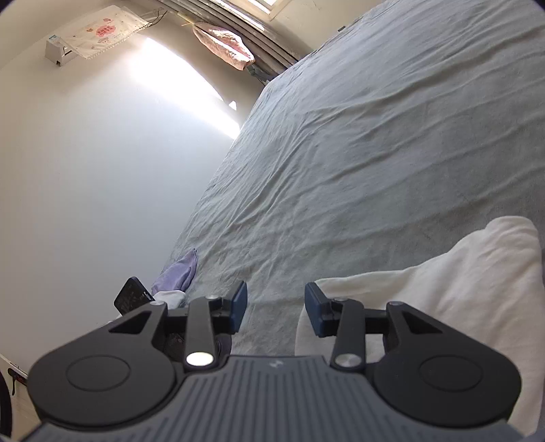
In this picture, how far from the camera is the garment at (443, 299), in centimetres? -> 12.9 cm
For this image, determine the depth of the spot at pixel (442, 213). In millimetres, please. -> 180 mm
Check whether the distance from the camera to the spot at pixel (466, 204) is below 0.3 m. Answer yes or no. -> Yes
